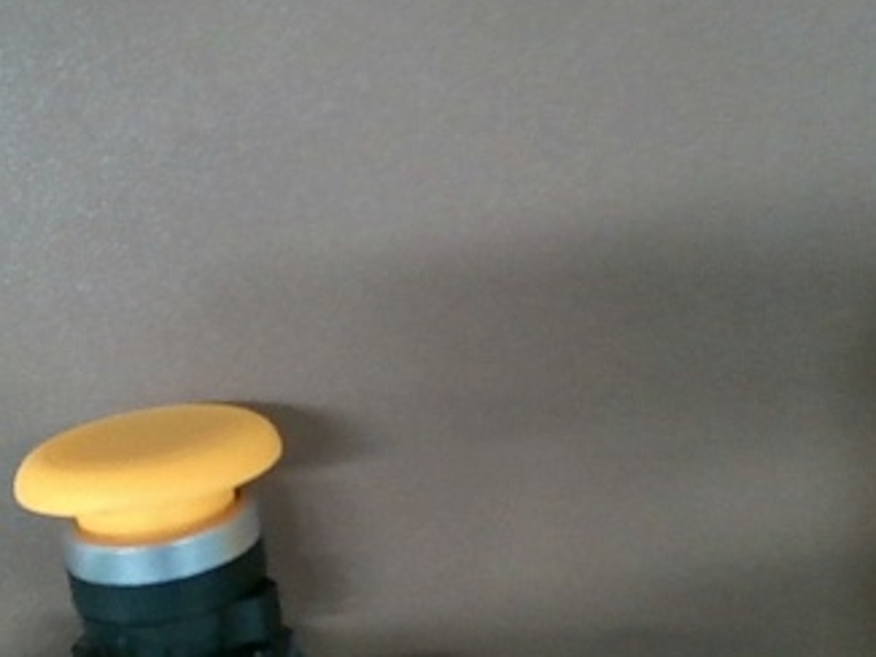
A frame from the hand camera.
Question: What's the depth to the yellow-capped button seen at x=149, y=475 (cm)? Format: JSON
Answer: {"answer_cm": 14.4}

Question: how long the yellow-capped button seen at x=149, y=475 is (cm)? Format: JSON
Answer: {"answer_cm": 3.8}

